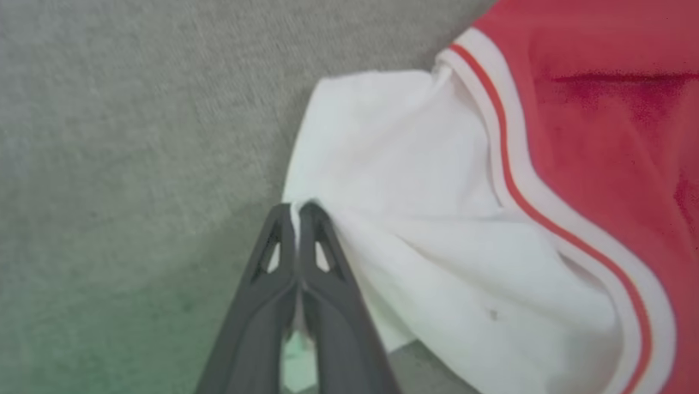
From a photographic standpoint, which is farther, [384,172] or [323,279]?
[384,172]

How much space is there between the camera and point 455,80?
5.21 inches

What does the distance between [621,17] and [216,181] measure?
159mm

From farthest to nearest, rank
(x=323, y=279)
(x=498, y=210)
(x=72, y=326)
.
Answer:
(x=498, y=210), (x=72, y=326), (x=323, y=279)

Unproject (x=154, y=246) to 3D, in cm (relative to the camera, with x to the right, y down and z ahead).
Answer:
(-5.3, 1.4, 11.2)

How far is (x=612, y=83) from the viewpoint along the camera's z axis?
0.531 feet

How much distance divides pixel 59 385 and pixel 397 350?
87mm

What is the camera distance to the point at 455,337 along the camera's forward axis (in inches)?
4.61

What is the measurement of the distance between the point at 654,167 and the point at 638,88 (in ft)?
0.118

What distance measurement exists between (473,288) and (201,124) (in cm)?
9.0

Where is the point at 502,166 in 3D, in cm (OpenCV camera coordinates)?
(4.7, -1.0, 13.4)

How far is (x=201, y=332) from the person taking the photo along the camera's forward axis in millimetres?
111

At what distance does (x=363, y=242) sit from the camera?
0.111 m

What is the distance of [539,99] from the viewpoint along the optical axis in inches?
5.91

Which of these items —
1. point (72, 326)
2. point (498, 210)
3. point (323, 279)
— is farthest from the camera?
point (498, 210)

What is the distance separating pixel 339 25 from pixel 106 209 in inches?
3.75

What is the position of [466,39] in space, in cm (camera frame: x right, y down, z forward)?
(3.7, -4.9, 13.1)

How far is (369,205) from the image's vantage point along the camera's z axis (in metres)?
0.122

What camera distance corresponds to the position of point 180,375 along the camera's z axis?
108 mm

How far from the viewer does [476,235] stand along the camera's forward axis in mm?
122

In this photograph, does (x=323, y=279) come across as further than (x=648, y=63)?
No

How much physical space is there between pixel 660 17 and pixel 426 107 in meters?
0.112
